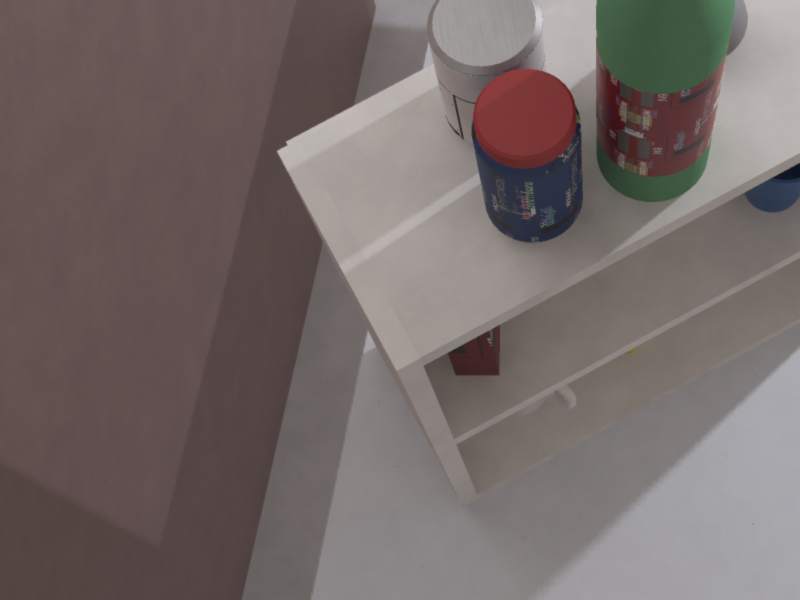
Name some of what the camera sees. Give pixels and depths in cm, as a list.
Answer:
- can [481,49]: 81.9 cm

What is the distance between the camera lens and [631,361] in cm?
130.8

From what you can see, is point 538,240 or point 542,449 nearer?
point 538,240

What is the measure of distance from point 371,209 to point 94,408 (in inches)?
21.41

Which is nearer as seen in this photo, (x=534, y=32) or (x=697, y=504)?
(x=534, y=32)

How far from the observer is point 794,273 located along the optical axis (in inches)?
51.78

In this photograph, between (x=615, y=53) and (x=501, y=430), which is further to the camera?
(x=501, y=430)

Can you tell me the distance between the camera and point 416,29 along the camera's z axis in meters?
2.24

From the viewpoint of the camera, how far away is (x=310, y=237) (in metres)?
2.05

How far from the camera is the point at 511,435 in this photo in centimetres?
129.9

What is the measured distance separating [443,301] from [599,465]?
1.555 feet

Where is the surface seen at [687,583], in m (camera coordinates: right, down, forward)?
(0.274, 0.271, 1.243)

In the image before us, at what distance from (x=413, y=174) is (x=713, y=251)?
1.043ft

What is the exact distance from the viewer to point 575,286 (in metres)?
1.11

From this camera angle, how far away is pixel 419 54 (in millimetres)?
2226

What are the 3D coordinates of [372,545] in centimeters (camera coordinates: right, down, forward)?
(-2.7, 24.5, 129.8)

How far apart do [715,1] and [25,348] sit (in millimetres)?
724

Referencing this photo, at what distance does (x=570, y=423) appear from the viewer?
1.29m
